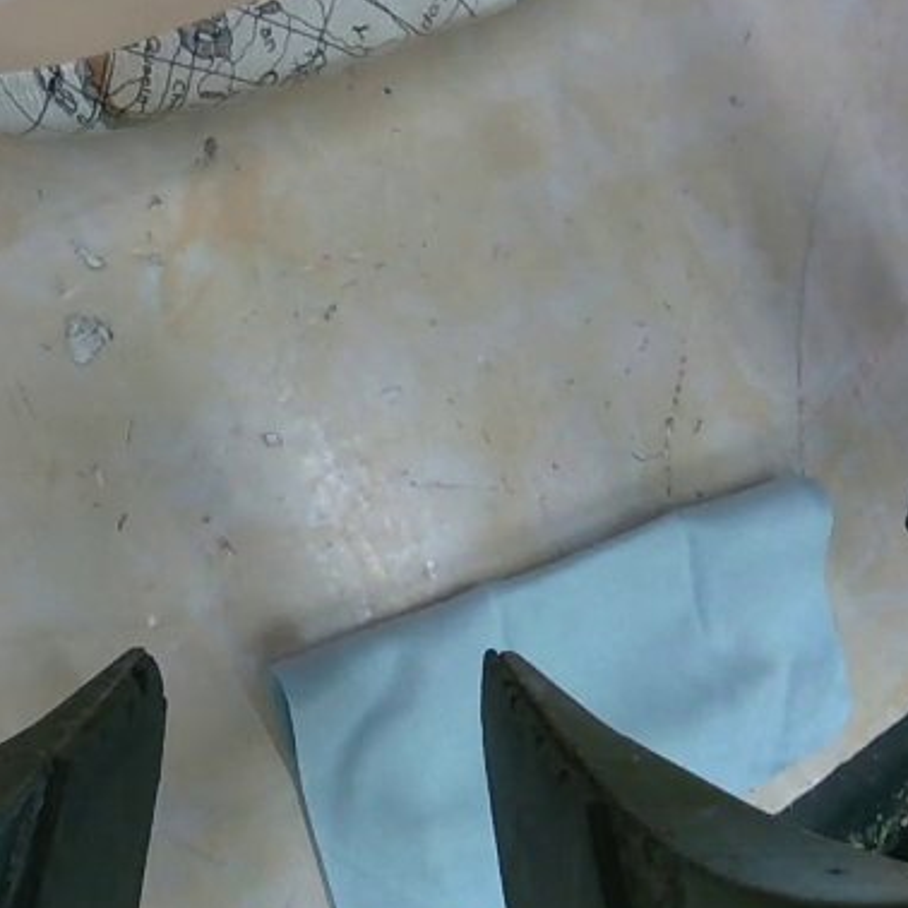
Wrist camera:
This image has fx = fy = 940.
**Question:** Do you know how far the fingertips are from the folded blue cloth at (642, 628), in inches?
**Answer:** The gap is 3.6 inches.

